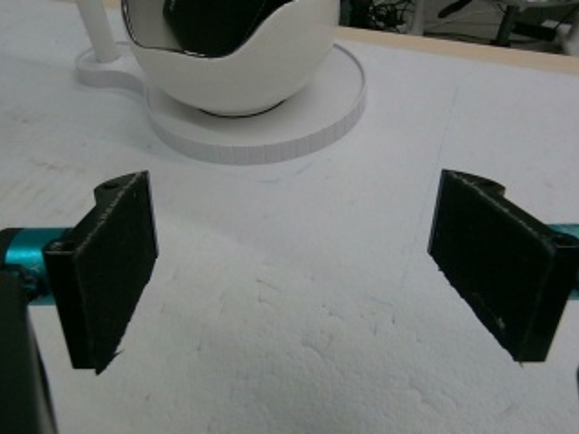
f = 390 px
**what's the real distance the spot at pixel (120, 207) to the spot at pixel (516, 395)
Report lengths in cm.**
Measured point to point, the spot at pixel (120, 207) and the spot at pixel (516, 395) are 16.0 cm apart.

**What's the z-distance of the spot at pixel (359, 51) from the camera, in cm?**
The camera sees the spot at pixel (359, 51) at a depth of 35.1 cm.

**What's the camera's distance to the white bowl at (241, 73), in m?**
The white bowl at (241, 73) appears at a camera distance of 0.213 m.

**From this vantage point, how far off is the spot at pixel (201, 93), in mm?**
The z-distance from the camera to the spot at pixel (201, 93) is 229 mm.

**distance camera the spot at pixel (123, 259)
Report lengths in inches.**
Measured from the camera, the spot at pixel (123, 259) is 3.5 in away.

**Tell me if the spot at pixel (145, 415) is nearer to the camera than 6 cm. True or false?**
False

